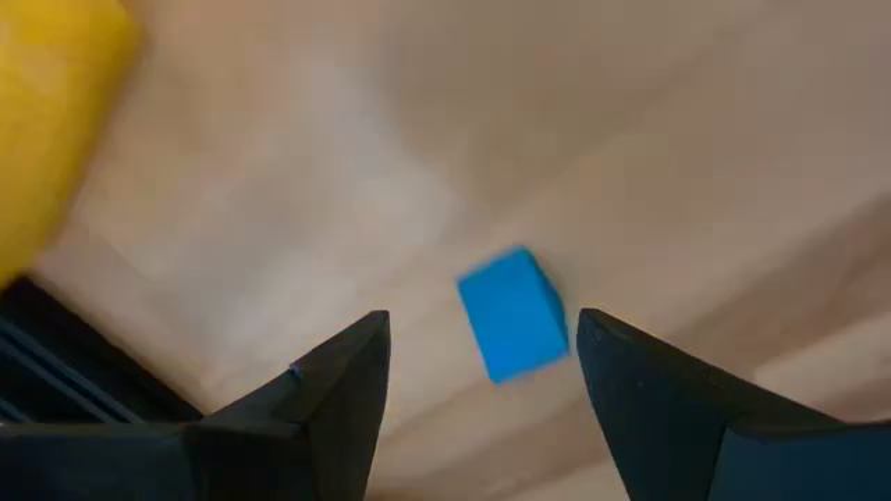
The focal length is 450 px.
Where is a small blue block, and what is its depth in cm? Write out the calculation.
Pixel: (508, 294)
Edge pixels: (496, 257), (535, 367)
Size in pixels = √((535 − 496)² + (367 − 257)²) = 117 px
Real size ≈ 4.1 cm
Distance = focal length × real size / size in pixels = 450 × 4.1 / 117 = 15.8 cm
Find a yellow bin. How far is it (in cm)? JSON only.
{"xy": [66, 36], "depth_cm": 12.4}
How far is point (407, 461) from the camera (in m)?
0.224
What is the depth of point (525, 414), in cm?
19.8
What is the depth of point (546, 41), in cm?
13.1
